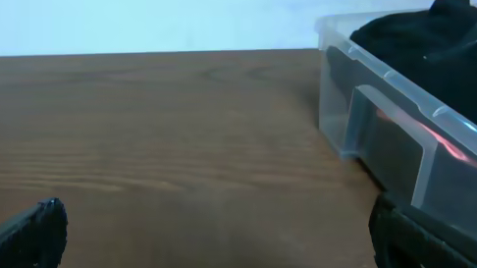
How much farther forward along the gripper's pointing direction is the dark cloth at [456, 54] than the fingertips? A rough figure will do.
About 18cm
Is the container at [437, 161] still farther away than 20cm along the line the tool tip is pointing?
No
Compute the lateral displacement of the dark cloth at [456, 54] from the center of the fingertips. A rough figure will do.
Right: 20cm
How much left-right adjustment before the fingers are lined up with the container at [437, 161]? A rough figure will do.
Right: 15cm
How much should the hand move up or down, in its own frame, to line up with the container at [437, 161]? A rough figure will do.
Down: 5cm
